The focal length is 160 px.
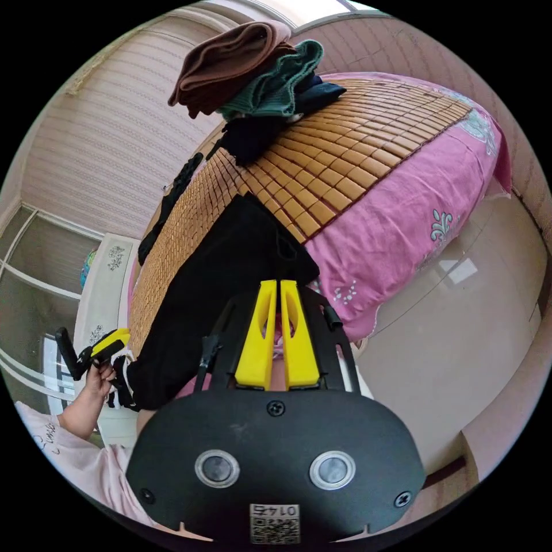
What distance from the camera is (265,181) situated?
274 millimetres

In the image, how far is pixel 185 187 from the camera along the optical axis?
29.16 inches

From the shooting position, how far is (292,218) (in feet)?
0.696

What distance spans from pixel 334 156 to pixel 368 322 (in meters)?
0.247

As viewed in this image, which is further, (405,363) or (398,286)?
(405,363)

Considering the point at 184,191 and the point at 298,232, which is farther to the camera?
the point at 184,191

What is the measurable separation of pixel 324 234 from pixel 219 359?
0.170 meters

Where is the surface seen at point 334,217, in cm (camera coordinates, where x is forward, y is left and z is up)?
(17.5, -6.9, 7.6)

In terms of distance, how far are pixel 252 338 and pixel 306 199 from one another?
7.90 inches

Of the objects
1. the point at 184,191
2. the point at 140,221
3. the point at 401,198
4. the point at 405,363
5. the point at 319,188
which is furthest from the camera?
the point at 140,221

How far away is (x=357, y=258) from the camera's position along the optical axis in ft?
0.507

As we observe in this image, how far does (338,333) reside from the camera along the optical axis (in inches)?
2.96

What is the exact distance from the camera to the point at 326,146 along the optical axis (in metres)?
0.204

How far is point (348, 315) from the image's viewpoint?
0.174 meters

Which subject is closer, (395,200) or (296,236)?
(395,200)

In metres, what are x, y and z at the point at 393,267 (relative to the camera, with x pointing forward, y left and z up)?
(0.148, -0.127, 0.015)

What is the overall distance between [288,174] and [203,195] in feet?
1.247

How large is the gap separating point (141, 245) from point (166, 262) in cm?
83.9

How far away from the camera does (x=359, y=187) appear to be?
0.529 feet

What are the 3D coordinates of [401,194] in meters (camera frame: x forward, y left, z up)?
(0.131, -0.139, 0.097)

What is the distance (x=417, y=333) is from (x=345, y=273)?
1.785 feet

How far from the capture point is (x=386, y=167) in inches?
5.51

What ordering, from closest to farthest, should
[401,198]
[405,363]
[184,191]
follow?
[401,198] → [405,363] → [184,191]
